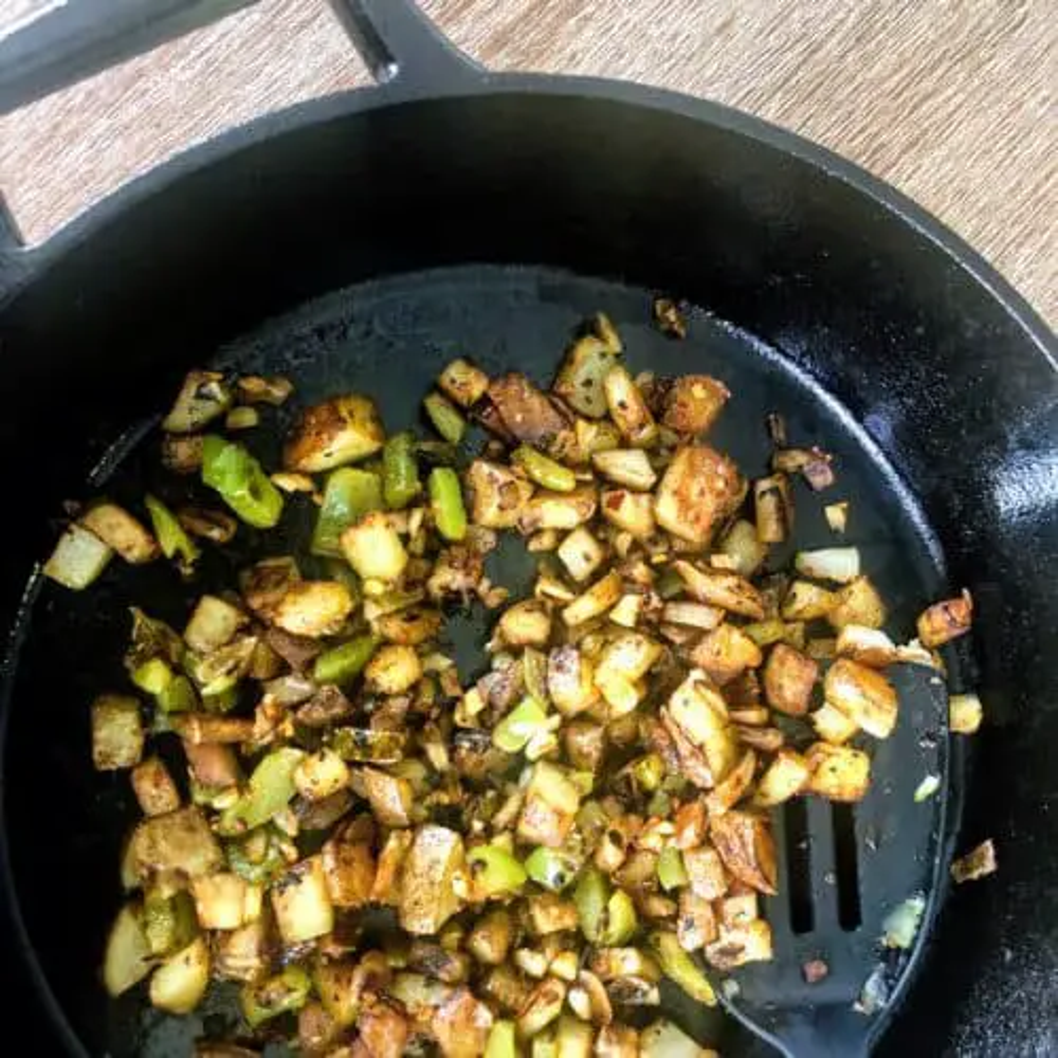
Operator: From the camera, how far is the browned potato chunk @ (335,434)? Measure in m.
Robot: Maybe 0.540 m.
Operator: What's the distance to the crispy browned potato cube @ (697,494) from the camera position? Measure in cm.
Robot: That's 54.1 cm.
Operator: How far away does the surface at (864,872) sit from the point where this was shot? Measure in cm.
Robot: Estimated at 55.8 cm.
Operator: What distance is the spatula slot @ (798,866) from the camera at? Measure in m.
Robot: Approximately 0.554 m.
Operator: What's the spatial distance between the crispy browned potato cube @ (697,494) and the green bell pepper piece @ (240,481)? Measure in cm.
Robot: My estimate is 11.2 cm.
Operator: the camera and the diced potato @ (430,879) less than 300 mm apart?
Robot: no
